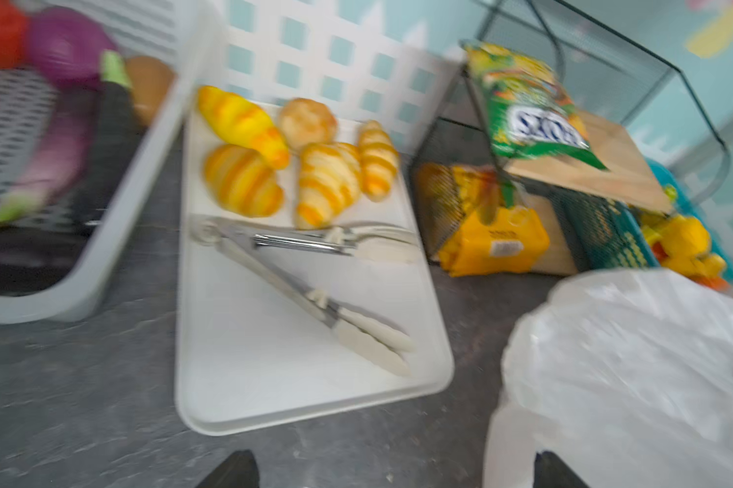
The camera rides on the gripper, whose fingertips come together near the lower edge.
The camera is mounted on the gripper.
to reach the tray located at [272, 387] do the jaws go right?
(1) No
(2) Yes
(1) No
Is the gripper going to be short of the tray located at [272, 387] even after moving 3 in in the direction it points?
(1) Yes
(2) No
(1) Yes
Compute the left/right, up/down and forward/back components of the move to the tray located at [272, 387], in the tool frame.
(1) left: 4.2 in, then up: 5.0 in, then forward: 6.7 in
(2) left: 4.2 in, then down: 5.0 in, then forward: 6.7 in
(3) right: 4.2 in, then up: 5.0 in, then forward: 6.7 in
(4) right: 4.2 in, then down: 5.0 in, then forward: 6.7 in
(2) left: 4.2 in, then down: 5.0 in, then forward: 6.7 in
